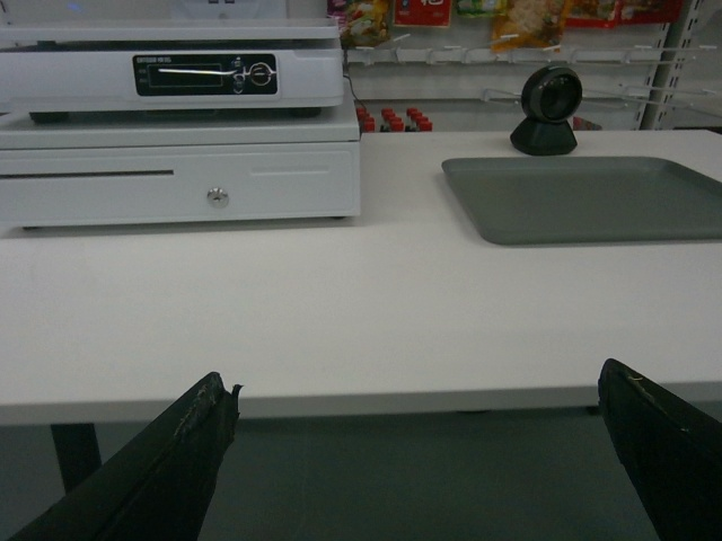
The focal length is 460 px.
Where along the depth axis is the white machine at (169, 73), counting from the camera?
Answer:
The white machine at (169, 73) sits about 43.4 cm away.
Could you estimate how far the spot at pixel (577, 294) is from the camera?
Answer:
Roughly 39.1 cm.
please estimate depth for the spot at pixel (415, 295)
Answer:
The depth is 38.9 cm.
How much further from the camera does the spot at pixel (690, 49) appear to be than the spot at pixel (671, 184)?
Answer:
Roughly 67.0 cm farther from the camera.
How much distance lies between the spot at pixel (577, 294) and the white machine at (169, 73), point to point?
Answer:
About 42.8 cm apart.
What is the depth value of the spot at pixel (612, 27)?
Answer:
It's roughly 126.3 cm from the lens.
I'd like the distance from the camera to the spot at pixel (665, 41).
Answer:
Looks like 131.6 cm.
